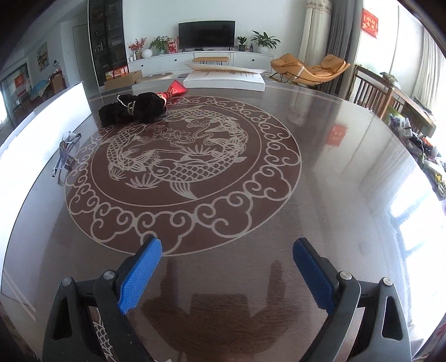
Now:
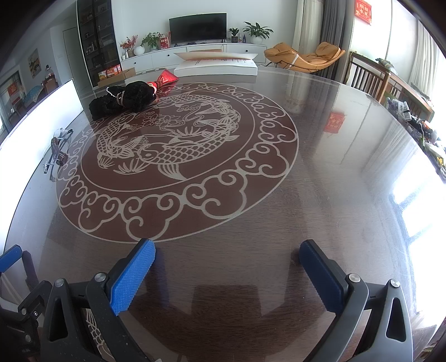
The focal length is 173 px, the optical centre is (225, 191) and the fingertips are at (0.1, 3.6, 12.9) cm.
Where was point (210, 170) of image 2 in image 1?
[219, 191]
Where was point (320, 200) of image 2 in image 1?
[318, 222]
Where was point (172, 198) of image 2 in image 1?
[184, 216]
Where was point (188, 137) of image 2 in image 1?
[198, 155]
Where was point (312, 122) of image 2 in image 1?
[314, 142]
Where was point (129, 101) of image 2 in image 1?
[140, 113]
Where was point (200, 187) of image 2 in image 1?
[210, 207]
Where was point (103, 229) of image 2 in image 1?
[116, 240]
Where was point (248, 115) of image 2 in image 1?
[255, 135]
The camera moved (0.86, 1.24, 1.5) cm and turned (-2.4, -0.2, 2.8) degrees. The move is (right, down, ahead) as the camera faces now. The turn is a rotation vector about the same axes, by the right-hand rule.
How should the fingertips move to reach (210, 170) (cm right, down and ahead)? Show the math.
Match in image 1: (219, 191)
Lens distortion: small
Corrected for the turn = (219, 191) rotated by (2.4, 0.2, -2.8) degrees = (219, 184)
Shift in y = 184 - 170 = 14 px
Pixels from centre = 184 - 191 = -7 px
Depth = (focal length × move down - pixels from centre × move ahead) / shift = (173 × 1.24 - (-7) × 1.5) / 14 = (214.52 - (-10.5)) / 14 = 225.02 / 14 = 16.1 cm
Right of the camera = (x - centre x) × depth / focal length = (210 - 225) × 16.1 / 173 = -1.4 cm
Down from the camera = (y - centre y) × depth / focal length = (170 - 191) × 16.1 / 173 = -2.0 cm
Offset = (right, down, depth) - fingertips = (-1.4, -2.0, 16.1) - (0.1, 3.6, 12.9) = (-1.5, -5.6, 3.2) cm
Would the fingertips close on that exact spot? no
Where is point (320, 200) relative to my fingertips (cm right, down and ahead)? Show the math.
Match in image 1: (318, 222)
Lens distortion: too large to triangulate
Estimated depth ≈ 13.8 cm
Right of the camera ≈ 8.5 cm
Down from the camera ≈ 0.8 cm
Offset = (right, down, depth) - fingertips = (8.5, 0.8, 13.8) - (0.1, 3.6, 12.9) = (8.4, -2.8, 0.9) cm
Would the fingertips close on that exact spot? no
